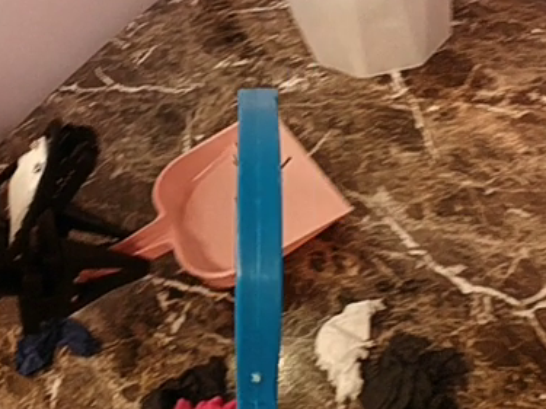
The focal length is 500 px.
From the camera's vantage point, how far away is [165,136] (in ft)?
1.762

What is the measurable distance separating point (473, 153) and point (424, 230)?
0.284ft

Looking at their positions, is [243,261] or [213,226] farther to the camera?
[213,226]

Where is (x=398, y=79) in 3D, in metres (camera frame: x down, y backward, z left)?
(-0.124, -0.475, -0.125)

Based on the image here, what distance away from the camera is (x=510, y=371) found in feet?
0.910

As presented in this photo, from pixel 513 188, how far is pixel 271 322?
0.334 m

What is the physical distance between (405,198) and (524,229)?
97 millimetres

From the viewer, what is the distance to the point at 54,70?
75.7 cm

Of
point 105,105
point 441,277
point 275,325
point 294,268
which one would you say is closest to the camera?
point 275,325

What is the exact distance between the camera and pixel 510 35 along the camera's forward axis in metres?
0.465

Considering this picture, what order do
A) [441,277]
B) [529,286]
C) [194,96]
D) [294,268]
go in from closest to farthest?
[529,286]
[441,277]
[294,268]
[194,96]

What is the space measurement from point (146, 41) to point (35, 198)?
1.603ft

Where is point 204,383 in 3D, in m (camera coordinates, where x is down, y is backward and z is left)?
(0.126, -0.334, 0.048)

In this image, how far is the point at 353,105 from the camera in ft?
1.545

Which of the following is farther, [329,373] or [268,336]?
[329,373]

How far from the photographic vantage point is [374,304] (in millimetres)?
325

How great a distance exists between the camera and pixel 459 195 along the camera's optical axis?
37.0cm

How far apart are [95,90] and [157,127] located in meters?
0.178

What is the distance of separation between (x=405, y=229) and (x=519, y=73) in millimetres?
207

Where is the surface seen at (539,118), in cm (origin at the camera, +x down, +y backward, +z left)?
(-7.4, -38.9, -23.2)

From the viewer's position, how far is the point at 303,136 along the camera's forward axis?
46.6 centimetres

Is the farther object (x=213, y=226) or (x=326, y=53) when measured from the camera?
(x=326, y=53)

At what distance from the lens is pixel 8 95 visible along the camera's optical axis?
0.707 m
